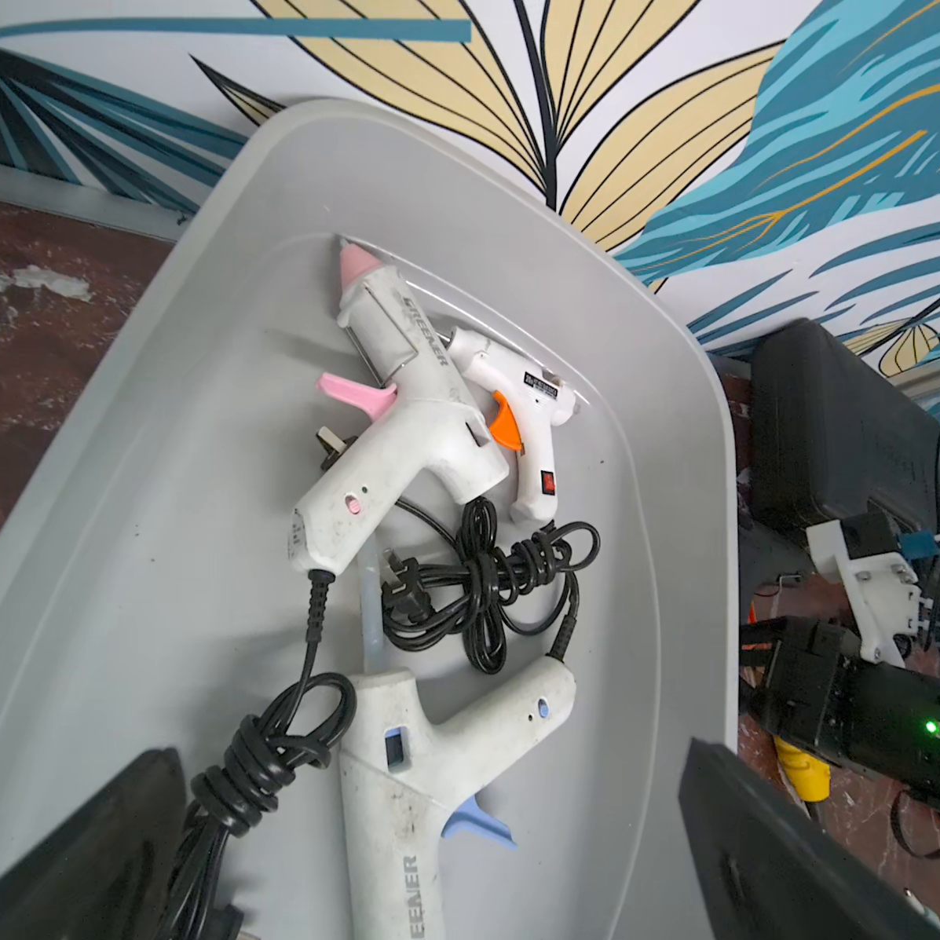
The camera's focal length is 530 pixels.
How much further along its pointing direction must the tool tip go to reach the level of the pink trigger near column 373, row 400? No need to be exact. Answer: 0.21 m
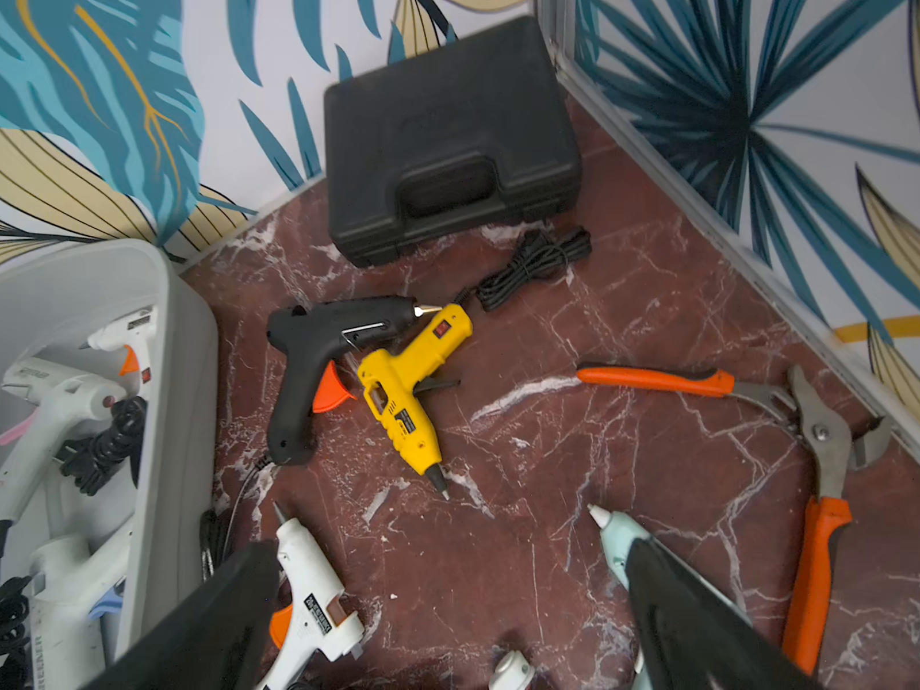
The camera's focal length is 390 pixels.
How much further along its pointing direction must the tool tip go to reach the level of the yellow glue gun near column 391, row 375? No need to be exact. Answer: 0.23 m
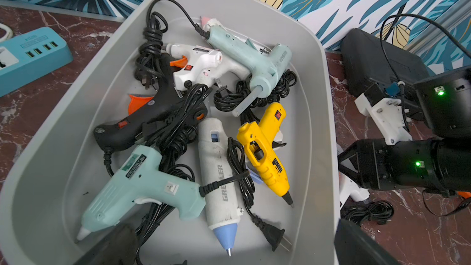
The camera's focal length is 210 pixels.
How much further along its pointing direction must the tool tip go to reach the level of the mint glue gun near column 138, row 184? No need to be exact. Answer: 0.11 m
